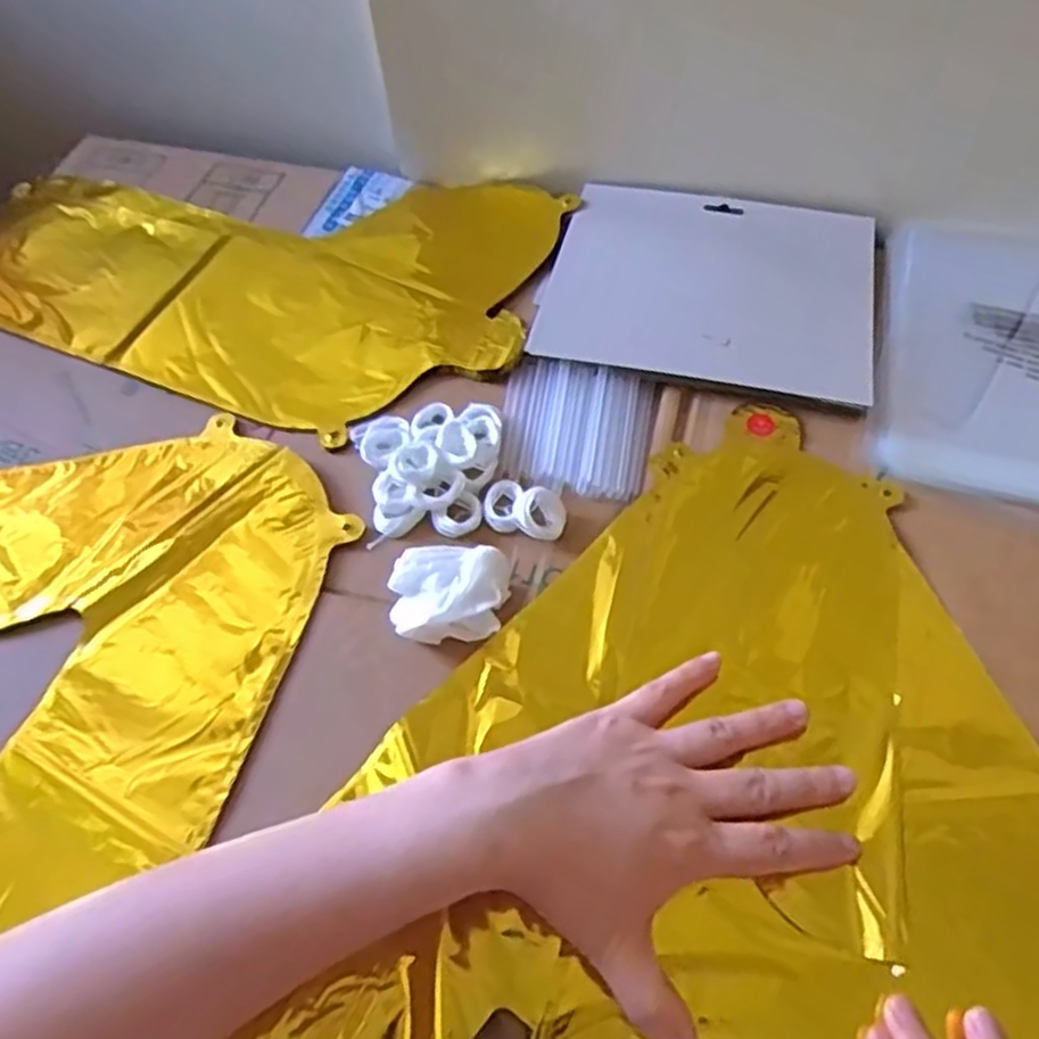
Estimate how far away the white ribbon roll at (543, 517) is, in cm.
42.6
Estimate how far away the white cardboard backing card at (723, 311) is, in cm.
52.1
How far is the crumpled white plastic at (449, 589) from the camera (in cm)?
39.9
